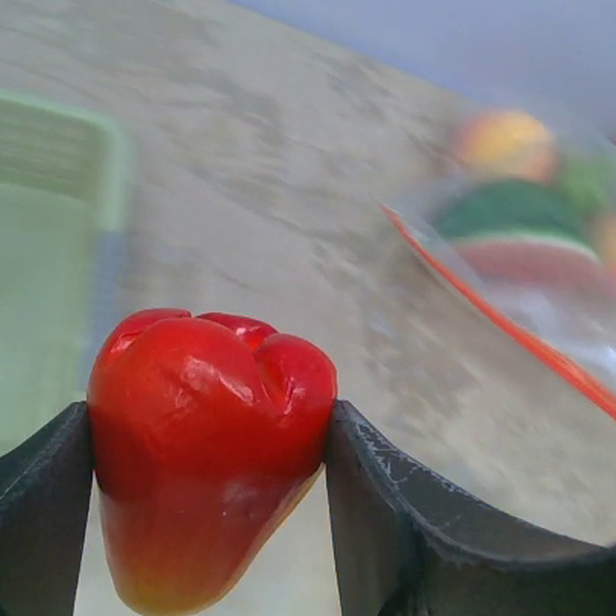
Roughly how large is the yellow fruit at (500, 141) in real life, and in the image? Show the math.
Physical size ~ 7.4 cm
Opposite edges: (458, 134), (555, 151)
Size in pixels = sqrt((555 - 458)**2 + (151 - 134)**2) = 98 px
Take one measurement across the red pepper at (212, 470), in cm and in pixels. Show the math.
Physical size ~ 5.0 cm
Opposite edges: (94, 445), (307, 490)
Size in pixels = sqrt((307 - 94)**2 + (490 - 445)**2) = 218 px
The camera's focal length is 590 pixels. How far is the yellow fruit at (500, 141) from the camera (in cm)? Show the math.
Depth = focal length * physical size / size in pixels = 590 * 7.4 / 98 = 44.6 cm
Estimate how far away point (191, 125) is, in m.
0.423
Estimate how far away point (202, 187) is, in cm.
41.3
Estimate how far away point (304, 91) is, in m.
0.470
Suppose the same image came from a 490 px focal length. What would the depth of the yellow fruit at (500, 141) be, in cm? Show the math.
Depth = focal length * physical size / size in pixels = 490 * 7.4 / 98 = 37.0 cm
